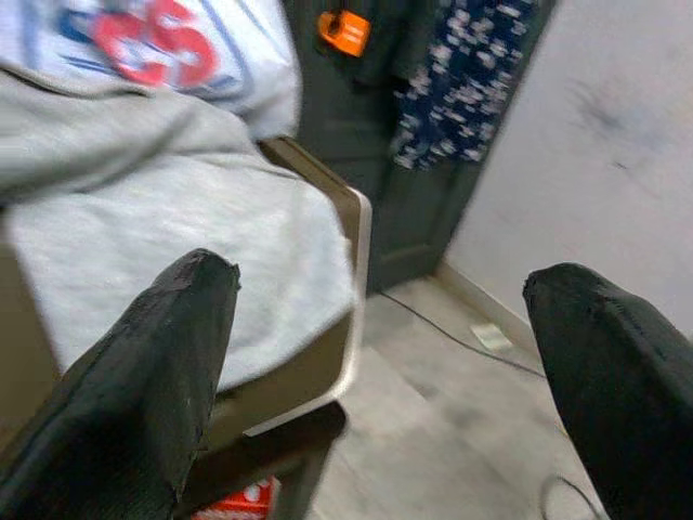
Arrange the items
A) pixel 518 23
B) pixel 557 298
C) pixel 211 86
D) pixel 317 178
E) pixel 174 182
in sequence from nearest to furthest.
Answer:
pixel 557 298 → pixel 174 182 → pixel 211 86 → pixel 317 178 → pixel 518 23

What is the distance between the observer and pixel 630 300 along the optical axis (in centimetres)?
7.4

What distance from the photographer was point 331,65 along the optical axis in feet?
2.775

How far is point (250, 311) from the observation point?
278 mm

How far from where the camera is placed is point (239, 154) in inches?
13.16

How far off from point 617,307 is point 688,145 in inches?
48.47

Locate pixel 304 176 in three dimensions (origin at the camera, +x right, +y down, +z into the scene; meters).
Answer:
(-0.035, -0.075, 0.396)

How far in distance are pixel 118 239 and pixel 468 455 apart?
98.3 cm

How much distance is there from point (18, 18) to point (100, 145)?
12.7 centimetres

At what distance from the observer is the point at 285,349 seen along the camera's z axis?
0.978ft

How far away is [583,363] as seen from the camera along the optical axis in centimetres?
7.9

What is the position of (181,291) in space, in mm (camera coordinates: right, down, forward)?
(-28, 6, 76)

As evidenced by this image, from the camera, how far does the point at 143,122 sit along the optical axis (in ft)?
0.886

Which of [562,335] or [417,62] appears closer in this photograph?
[562,335]

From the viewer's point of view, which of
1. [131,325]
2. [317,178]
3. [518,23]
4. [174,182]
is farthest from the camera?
[518,23]

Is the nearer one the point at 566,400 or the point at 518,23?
the point at 566,400

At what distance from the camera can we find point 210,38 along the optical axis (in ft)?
1.114

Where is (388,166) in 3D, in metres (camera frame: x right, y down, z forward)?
(0.112, -0.233, 1.108)

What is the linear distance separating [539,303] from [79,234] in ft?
0.784

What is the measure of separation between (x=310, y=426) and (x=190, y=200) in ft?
1.125

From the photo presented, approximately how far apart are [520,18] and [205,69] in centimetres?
93.8

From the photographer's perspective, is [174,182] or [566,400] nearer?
[566,400]

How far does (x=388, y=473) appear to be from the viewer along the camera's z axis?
932mm
